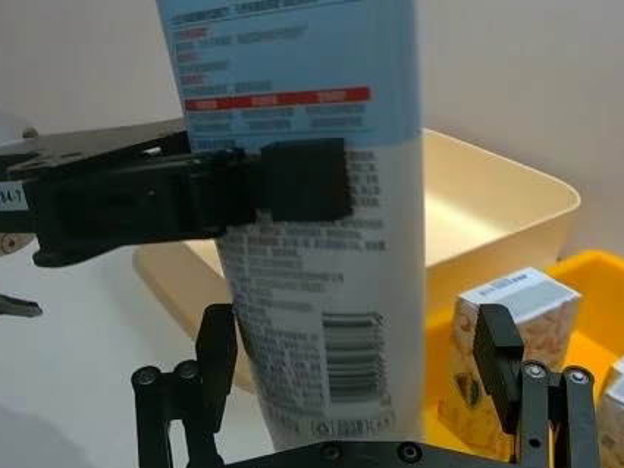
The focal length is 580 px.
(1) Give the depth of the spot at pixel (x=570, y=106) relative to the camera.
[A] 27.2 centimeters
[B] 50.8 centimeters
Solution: [B]
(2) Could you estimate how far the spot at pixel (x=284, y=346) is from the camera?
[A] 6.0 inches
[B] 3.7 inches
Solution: [A]
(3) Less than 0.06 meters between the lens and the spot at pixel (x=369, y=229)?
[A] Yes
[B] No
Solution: [B]
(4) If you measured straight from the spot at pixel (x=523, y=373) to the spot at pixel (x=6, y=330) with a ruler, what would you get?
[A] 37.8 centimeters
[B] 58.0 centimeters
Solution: [A]
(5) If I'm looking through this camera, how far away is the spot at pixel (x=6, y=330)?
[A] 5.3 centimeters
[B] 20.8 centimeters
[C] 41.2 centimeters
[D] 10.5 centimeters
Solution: [C]
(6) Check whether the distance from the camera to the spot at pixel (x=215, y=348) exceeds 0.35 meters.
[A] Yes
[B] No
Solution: [B]
